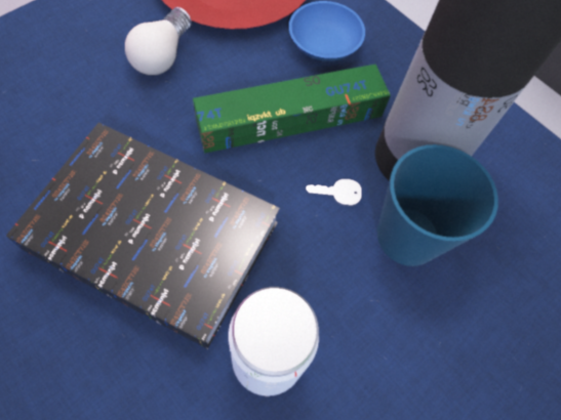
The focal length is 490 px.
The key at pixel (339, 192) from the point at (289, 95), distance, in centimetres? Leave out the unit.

11.0

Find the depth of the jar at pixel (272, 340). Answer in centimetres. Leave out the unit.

31.2

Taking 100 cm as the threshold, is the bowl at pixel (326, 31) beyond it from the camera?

no

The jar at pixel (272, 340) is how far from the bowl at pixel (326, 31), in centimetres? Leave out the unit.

40.9

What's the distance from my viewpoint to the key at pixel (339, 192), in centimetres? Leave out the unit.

49.6

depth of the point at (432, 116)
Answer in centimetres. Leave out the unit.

40.2

